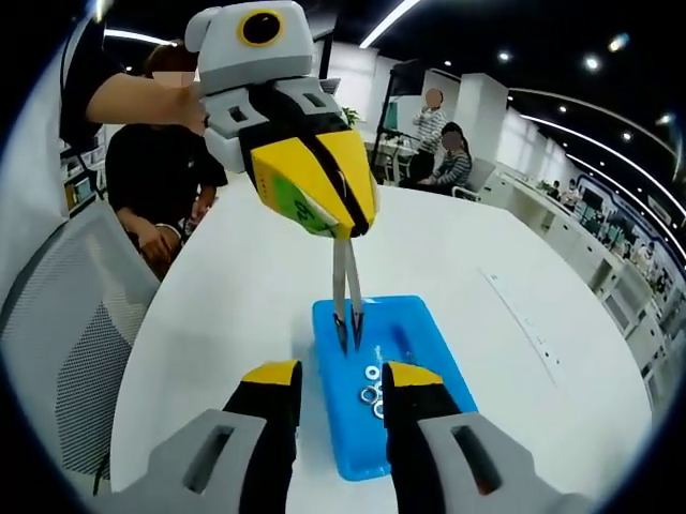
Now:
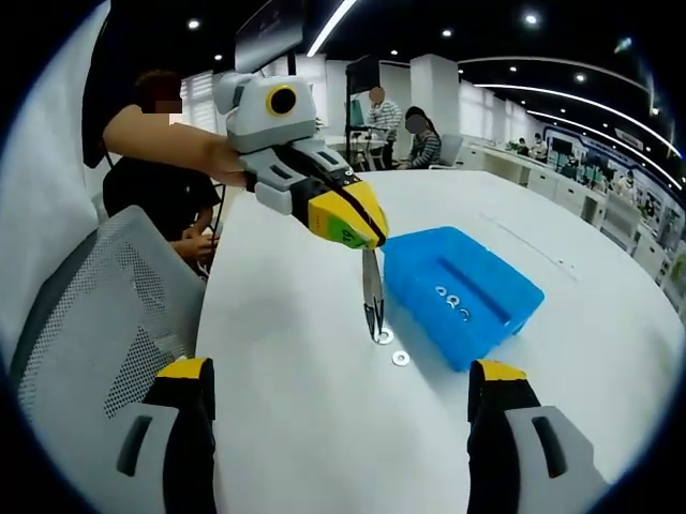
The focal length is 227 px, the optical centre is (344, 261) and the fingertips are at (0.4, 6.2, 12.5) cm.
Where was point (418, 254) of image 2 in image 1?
[375, 320]
